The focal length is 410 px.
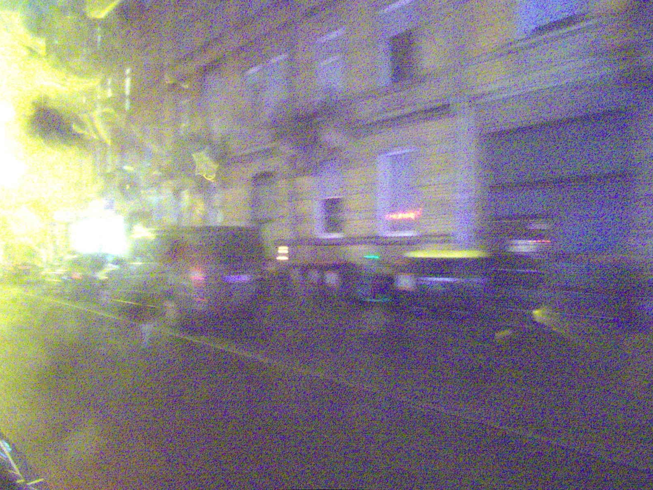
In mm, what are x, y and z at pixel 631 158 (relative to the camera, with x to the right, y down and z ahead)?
(5291, -1462, 7085)

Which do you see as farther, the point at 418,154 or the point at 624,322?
the point at 418,154

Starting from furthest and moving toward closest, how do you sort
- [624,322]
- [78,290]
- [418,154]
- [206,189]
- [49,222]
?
[49,222] → [206,189] → [78,290] → [418,154] → [624,322]

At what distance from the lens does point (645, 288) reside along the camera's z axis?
6523mm

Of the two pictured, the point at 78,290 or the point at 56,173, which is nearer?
the point at 78,290

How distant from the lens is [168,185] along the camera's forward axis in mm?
17190

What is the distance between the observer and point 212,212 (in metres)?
15.6

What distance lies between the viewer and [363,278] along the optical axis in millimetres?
10304

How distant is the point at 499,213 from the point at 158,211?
1435 centimetres

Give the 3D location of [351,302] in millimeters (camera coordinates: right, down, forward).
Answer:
(612, 1393, 10118)

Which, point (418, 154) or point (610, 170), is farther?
point (418, 154)

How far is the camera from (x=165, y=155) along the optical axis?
17574mm

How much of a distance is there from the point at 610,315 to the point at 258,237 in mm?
6584

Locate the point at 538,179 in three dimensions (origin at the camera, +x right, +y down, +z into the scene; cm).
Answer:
(415, -124, 800)

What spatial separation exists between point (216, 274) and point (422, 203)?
4.89 m

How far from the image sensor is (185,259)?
7404 mm

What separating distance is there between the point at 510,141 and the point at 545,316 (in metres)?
3.46

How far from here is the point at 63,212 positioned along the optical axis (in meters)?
23.9

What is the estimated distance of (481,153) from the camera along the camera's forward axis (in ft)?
28.1

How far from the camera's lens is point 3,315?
9061 mm

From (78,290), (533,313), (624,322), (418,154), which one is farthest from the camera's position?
(78,290)

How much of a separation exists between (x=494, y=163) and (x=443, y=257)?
8.28ft

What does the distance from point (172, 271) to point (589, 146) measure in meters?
8.06
